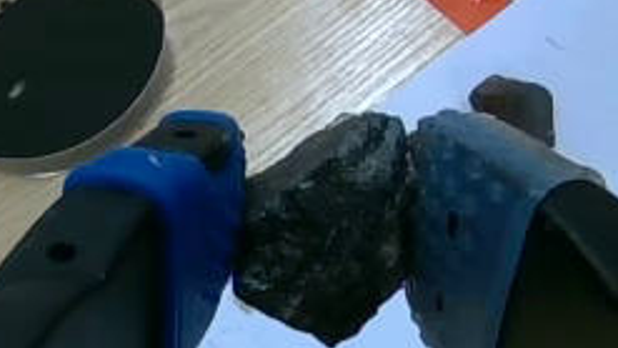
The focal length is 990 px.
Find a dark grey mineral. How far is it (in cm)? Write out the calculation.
Pixel: (324, 254)
Edges: (312, 334), (343, 119)
Size in pixels = √((343 - 312)² + (334 - 119)²) = 217 px
Real size ≈ 2.9 cm
Distance = focal length · real size / size in pixels = 990 · 2.9 / 217 = 13.2 cm
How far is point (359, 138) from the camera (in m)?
0.128
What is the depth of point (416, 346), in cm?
27.3
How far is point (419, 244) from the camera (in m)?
0.129
